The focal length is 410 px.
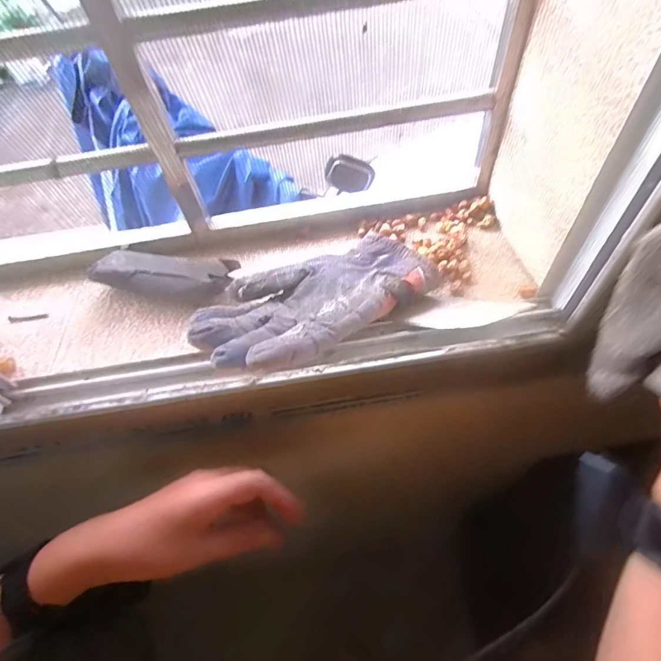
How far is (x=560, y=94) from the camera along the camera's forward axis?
36.5 cm

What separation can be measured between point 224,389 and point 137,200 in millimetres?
689

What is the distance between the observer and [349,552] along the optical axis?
1079 mm

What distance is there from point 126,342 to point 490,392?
80.5 centimetres

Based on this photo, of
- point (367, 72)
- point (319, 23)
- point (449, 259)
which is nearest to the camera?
point (449, 259)

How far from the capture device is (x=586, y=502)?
0.28 meters

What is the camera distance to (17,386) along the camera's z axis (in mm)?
420

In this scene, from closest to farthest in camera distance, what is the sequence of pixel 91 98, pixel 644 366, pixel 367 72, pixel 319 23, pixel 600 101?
pixel 644 366 → pixel 600 101 → pixel 319 23 → pixel 367 72 → pixel 91 98

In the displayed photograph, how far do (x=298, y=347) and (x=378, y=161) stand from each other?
1.17 meters

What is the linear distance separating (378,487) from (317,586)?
297 mm

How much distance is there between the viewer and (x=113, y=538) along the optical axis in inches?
11.32

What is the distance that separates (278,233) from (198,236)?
0.11 metres

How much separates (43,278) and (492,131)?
62.3 centimetres

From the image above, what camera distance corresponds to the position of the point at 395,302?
401mm

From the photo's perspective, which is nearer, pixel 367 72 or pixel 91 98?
pixel 367 72

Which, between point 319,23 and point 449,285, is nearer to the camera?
point 449,285

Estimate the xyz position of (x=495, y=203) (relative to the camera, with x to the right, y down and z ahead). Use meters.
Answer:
(0.219, -0.168, 0.534)

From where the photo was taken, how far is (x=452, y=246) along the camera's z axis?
0.51 meters

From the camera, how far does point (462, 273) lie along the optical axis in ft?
1.56

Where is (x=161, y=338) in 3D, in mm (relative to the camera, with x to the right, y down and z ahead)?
(-197, 10, 481)

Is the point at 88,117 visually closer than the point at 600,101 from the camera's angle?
No

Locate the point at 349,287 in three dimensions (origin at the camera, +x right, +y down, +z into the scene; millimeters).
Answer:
(20, -45, 419)

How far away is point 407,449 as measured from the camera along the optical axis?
108.4cm
